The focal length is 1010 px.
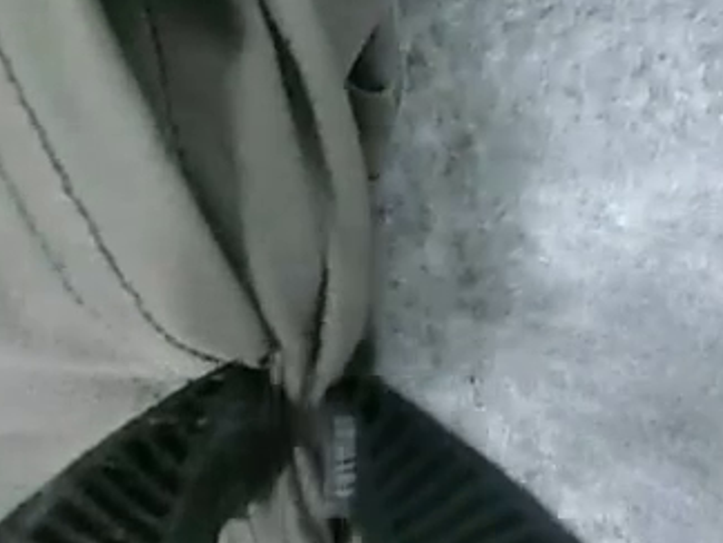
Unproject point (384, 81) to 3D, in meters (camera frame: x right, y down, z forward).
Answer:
(0.003, -0.025, 0.135)

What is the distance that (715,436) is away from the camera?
0.168 metres

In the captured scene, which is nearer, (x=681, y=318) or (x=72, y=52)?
(x=72, y=52)

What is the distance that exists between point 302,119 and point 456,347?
0.050 meters

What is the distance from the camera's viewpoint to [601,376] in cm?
16.3

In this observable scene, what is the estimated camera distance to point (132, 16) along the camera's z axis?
127 millimetres

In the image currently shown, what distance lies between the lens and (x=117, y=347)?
149 millimetres

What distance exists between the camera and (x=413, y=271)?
0.507 ft

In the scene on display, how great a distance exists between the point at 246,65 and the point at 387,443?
5.0cm

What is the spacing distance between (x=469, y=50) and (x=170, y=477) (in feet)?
0.226

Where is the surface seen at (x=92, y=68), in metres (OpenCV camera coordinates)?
(-0.034, -0.026, 0.127)

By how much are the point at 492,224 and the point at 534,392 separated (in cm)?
3.1

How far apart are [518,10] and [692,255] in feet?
0.150

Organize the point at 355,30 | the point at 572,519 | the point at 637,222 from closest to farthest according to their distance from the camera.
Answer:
the point at 355,30, the point at 637,222, the point at 572,519

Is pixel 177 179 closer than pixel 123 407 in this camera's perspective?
Yes

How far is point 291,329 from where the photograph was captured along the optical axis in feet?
0.458

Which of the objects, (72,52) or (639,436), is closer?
(72,52)

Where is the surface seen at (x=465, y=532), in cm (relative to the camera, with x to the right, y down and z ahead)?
(1.1, 2.7, 10.4)

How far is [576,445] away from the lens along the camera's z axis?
0.556ft

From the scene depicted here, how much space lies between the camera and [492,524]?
105 millimetres

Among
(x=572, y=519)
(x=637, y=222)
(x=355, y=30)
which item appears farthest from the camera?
(x=572, y=519)

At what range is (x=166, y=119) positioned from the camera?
0.434ft

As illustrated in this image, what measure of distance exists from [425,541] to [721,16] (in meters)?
0.080
